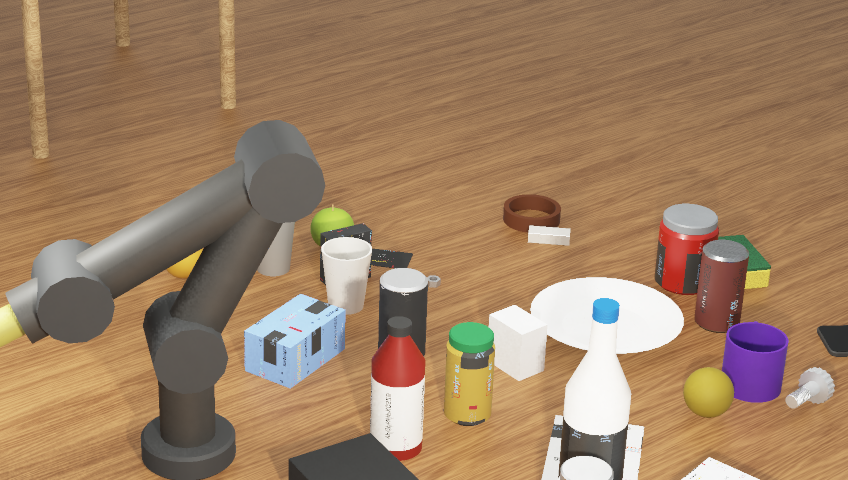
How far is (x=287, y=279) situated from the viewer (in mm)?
2616

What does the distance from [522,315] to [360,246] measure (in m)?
0.28

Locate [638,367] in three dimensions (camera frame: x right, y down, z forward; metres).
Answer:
(0.298, 0.177, 2.423)

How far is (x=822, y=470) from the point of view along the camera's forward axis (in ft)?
7.27

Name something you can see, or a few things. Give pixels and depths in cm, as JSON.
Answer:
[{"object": "can", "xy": [404, 301], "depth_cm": 235.6}]

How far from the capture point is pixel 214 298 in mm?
2066

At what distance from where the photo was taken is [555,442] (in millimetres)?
2235

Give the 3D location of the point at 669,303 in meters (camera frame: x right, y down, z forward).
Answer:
(0.358, 0.093, 2.541)

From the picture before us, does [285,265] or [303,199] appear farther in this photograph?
[285,265]

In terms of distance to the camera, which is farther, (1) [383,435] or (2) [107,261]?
(1) [383,435]

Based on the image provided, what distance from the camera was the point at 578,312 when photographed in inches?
100.29

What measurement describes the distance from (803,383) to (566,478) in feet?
1.85

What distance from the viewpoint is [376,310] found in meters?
2.54

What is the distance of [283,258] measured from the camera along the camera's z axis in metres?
2.61

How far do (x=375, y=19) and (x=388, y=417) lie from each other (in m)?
1.60

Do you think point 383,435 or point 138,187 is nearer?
point 383,435

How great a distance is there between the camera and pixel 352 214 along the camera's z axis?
281.6 centimetres

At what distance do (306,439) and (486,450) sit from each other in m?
0.23
